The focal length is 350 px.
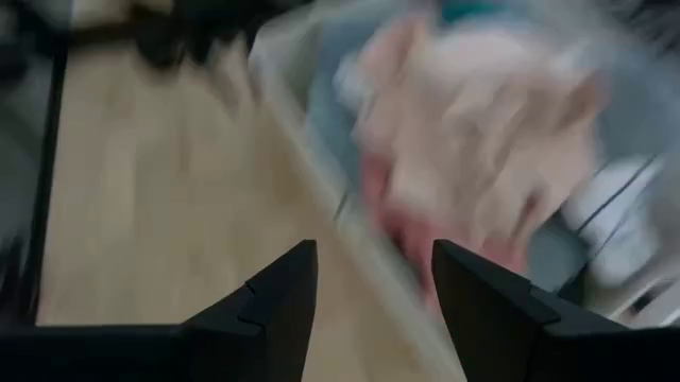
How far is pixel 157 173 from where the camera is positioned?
53.0 cm

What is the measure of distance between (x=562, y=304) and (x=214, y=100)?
0.623 meters

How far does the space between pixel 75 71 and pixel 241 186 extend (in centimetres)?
42.1

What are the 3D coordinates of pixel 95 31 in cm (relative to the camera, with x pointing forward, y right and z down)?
(67.8, -49.4, -32.1)

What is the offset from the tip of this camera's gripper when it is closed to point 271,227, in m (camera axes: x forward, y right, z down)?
(0.377, -0.112, 0.031)

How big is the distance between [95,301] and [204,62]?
1.110ft

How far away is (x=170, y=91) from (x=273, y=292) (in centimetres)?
64.3

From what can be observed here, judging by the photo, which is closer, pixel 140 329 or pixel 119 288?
pixel 140 329

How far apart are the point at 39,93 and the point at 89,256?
356mm

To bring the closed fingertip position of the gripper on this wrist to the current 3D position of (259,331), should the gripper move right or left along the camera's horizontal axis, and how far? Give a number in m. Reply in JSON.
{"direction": "left", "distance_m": 0.024}

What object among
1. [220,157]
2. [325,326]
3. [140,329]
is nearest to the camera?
[140,329]

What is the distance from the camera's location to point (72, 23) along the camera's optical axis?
26.97 inches

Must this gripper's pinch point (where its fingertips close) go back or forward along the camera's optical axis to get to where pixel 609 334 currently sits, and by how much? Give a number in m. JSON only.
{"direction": "back", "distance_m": 0.065}

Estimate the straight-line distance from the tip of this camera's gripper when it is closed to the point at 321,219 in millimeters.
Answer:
387

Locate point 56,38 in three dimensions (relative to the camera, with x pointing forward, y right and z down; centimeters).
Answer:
(66.1, -55.7, -29.9)

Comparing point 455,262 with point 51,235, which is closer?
point 455,262

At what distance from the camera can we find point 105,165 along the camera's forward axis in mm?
538

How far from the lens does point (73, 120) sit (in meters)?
0.580

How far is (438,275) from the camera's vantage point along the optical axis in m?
0.100

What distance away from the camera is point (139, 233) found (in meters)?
0.485

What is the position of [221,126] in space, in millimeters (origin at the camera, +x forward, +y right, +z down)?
(570, -202, -109)

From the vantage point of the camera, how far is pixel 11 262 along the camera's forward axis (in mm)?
450

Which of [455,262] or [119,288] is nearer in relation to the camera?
[455,262]

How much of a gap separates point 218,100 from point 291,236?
0.290m

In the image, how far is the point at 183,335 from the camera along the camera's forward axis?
3.5 centimetres

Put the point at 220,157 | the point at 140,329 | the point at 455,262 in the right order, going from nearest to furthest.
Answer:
the point at 140,329 < the point at 455,262 < the point at 220,157

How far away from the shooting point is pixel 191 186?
520 millimetres
